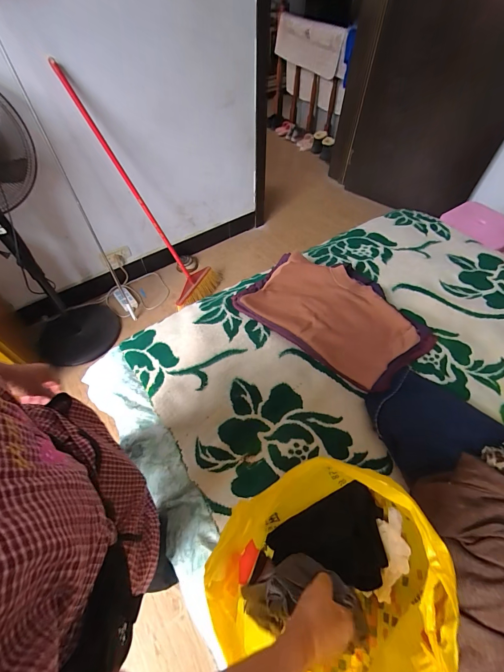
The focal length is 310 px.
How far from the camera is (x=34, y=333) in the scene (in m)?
1.559

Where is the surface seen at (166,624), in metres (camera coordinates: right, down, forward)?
(-0.258, 0.866, 0.917)

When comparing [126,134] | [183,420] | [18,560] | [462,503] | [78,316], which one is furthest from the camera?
[78,316]

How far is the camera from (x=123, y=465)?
42.6cm

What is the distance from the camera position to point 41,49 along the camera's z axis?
1.042 metres

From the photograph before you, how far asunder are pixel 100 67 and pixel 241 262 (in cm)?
110.3

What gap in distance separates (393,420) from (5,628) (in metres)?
0.724

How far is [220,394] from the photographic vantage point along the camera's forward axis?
2.621 ft

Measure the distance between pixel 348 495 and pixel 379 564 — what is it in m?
0.117

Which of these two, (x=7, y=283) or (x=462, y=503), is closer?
(x=462, y=503)

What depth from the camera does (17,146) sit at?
105.1cm

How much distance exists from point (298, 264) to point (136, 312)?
1.046 metres

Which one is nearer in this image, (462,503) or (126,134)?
(462,503)

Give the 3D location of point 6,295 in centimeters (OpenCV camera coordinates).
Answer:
(-117.2, -19.4, 145.4)

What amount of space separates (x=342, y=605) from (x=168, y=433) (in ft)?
1.719

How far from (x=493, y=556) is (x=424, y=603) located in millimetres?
303

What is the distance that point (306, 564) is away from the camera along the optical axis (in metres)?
0.468

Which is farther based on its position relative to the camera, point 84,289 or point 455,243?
point 84,289

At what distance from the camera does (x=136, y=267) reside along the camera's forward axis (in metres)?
1.809

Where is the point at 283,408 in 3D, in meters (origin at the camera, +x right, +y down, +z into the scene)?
(0.082, 0.187, 0.787)

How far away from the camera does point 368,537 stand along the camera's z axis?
0.568 metres

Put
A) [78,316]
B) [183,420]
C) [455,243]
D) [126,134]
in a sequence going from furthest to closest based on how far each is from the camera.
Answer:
[78,316] → [126,134] → [455,243] → [183,420]

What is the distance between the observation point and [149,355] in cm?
92.7
